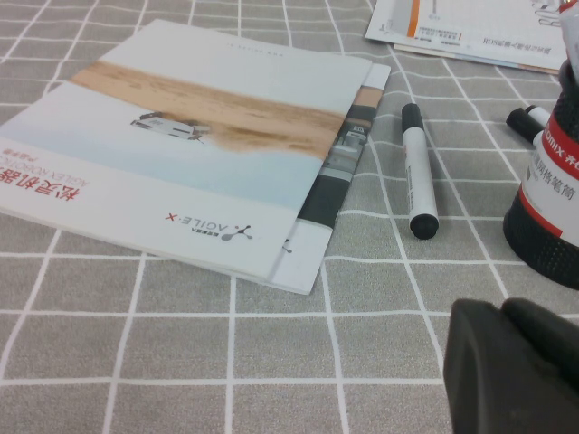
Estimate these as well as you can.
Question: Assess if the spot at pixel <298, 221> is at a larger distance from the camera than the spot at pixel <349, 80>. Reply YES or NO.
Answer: NO

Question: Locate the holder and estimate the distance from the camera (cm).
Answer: <549, 212>, 26.7 centimetres

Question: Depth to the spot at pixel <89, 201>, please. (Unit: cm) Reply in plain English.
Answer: As far as I can tell, the spot at pixel <89, 201> is 32.2 centimetres from the camera.

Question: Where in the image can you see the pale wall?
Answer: There isn't a pale wall in this view.

